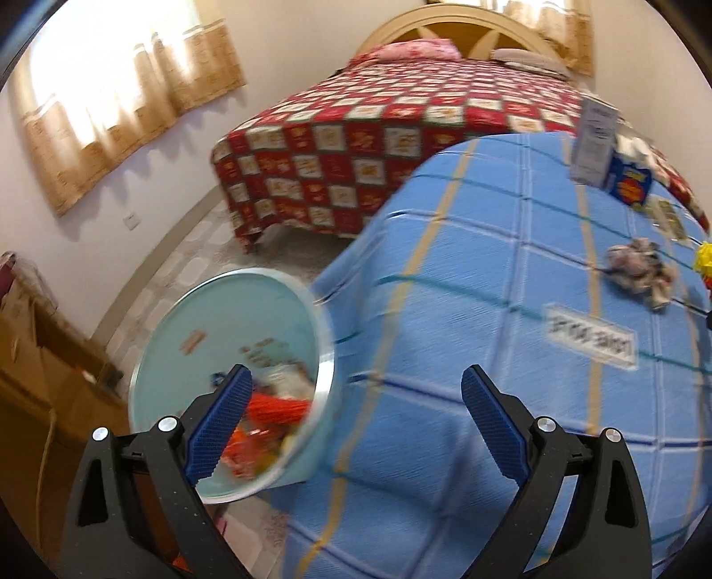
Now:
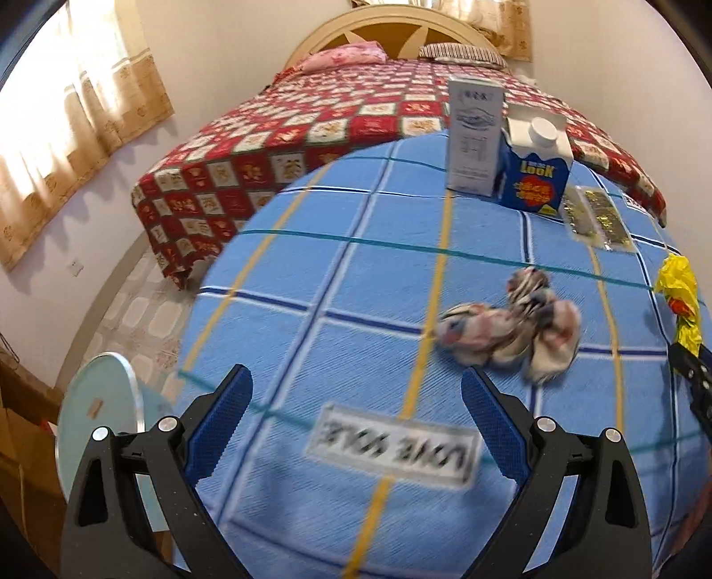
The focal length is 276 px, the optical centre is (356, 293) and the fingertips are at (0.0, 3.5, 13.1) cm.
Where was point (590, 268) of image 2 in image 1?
[666, 251]
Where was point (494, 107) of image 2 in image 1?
[610, 123]
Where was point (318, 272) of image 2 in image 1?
[508, 215]
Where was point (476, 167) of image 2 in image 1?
[593, 165]
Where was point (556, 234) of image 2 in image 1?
[645, 224]
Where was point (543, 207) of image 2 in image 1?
[634, 204]
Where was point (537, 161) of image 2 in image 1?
[634, 168]
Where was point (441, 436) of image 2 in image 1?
[616, 333]
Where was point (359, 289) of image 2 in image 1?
[542, 231]
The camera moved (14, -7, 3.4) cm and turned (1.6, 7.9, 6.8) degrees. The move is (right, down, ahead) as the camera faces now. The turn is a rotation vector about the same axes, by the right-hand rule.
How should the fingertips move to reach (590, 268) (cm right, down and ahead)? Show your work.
In image 1: (666, 251)
Lens distortion: too large to triangulate
Depth ≈ 18.8 cm
Right of the camera ≈ 22.0 cm
Down from the camera ≈ -2.3 cm
From the fingertips = (right, down, depth) - fingertips = (22.0, -2.3, 18.8) - (0.0, 3.5, 13.1) = (22.0, -5.8, 5.7) cm
Between the fingers? no
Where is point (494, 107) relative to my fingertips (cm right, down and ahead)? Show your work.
In image 1: (610, 123)
Lens distortion: too large to triangulate
Depth ≈ 19.2 cm
Right of the camera ≈ 13.0 cm
Down from the camera ≈ -17.6 cm
From the fingertips = (right, down, depth) - fingertips = (13.0, -17.6, 19.2) - (0.0, 3.5, 13.1) = (13.0, -21.1, 6.1) cm
Between the fingers? no
